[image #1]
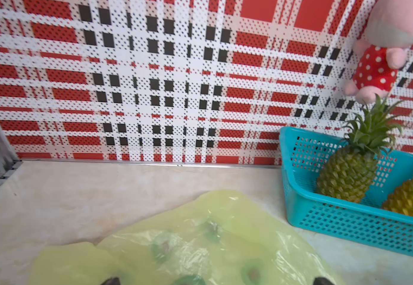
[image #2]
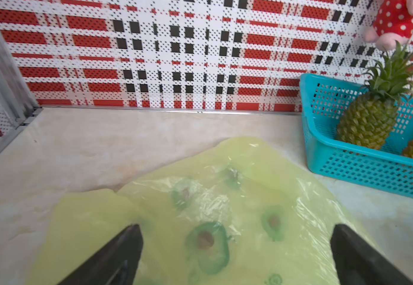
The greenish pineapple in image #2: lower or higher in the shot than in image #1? Higher
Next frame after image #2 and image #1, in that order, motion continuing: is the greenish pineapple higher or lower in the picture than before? Lower
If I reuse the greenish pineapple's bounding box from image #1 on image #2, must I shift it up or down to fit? Up
